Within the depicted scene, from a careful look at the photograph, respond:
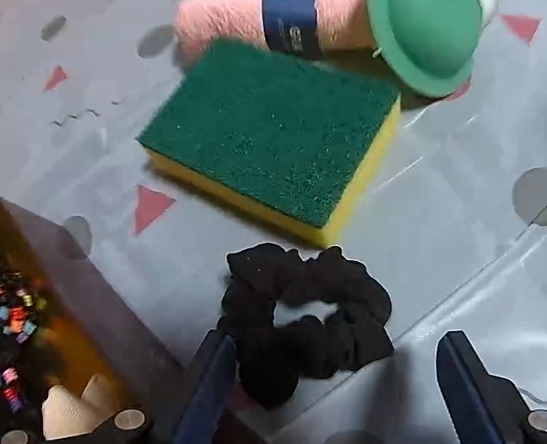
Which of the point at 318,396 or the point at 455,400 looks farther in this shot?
the point at 318,396

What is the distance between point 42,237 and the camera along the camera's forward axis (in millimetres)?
177

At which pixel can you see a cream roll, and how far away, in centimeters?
(73, 407), 13.9 centimeters

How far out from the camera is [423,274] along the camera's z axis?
15.5cm

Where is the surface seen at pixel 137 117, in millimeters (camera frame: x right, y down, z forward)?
(-82, -61, 233)

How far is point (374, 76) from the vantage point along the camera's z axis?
0.194 metres

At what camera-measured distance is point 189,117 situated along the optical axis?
0.180m

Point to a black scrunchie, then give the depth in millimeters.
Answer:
(307, 330), 140 millimeters

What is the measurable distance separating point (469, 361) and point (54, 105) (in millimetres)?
308

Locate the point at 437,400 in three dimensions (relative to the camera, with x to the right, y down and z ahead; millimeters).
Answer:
(59, 67, 136)

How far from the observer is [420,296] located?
0.499 ft

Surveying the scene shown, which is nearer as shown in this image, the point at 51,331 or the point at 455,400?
the point at 455,400

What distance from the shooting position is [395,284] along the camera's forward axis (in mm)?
157

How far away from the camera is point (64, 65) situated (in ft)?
0.963

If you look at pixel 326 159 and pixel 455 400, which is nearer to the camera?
pixel 455 400

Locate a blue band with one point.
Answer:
(291, 18)

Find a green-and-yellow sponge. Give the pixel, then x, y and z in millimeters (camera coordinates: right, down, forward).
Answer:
(270, 132), at (-2, -36, 165)

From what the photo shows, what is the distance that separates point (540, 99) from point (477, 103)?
0.034 meters

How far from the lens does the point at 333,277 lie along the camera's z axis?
15.3 cm

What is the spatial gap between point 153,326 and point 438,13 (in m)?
0.188

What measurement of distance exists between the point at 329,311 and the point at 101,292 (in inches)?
4.09
